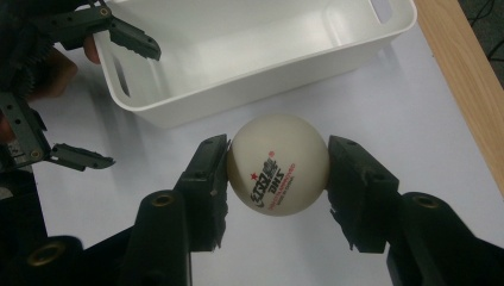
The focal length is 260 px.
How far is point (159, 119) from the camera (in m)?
0.24
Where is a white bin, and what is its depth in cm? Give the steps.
Position in the image: (249, 89)
Edge pixels: (102, 63), (363, 63)
Size in the image = 363 - 102 = 261 px
Physical size ~ 26.7 cm
Depth = focal length * physical size / size in the image = 260 * 26.7 / 261 = 26.6 cm
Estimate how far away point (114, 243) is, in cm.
6.4
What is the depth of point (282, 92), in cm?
30.7
